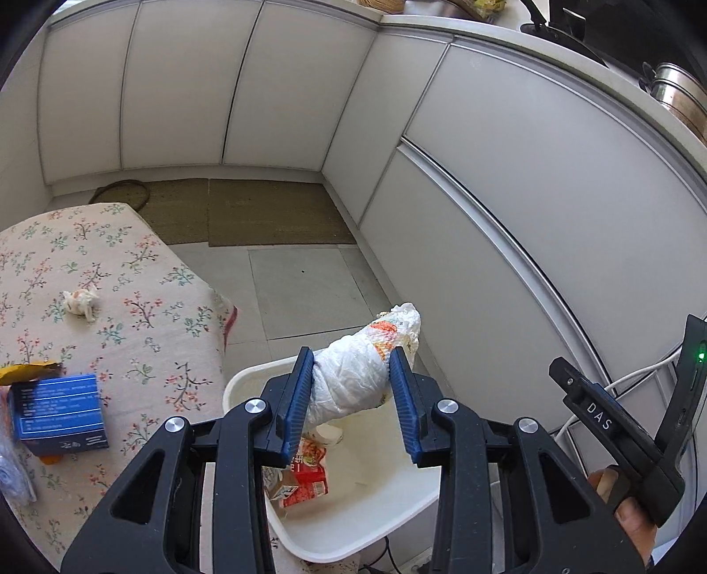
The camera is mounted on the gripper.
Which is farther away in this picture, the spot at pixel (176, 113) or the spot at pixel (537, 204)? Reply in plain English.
The spot at pixel (176, 113) is the more distant one.
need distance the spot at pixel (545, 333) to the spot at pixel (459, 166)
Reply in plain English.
About 35.9 cm apart.
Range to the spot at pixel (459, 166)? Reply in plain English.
Its depth is about 48.6 cm.
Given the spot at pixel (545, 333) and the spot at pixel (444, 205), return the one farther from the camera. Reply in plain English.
The spot at pixel (444, 205) lies farther out.
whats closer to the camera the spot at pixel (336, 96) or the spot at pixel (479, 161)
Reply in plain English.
The spot at pixel (479, 161) is closer to the camera.
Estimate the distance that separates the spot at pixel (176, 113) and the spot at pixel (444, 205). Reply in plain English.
My estimate is 86.0 cm.
